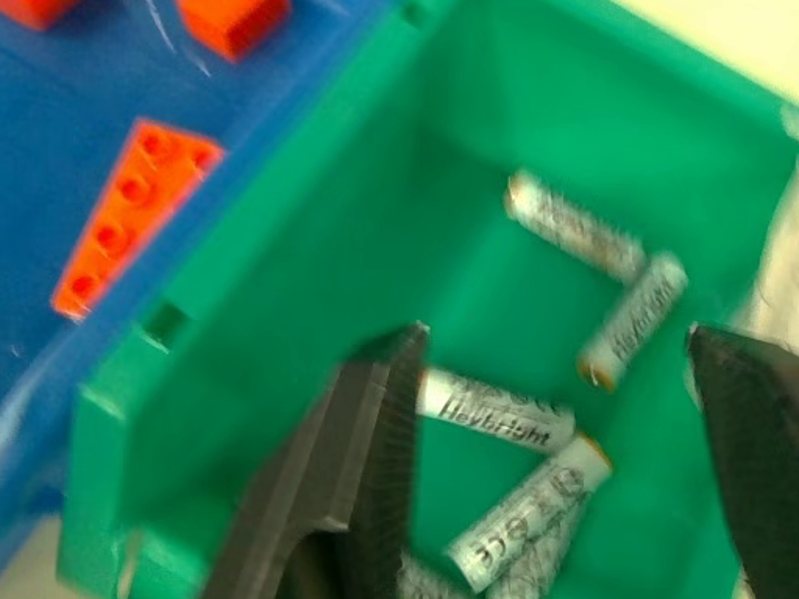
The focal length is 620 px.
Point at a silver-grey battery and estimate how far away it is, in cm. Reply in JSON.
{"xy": [640, 311], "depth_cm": 21.1}
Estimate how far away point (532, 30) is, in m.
0.174
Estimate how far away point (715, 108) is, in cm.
16.4
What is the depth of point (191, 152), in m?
0.192
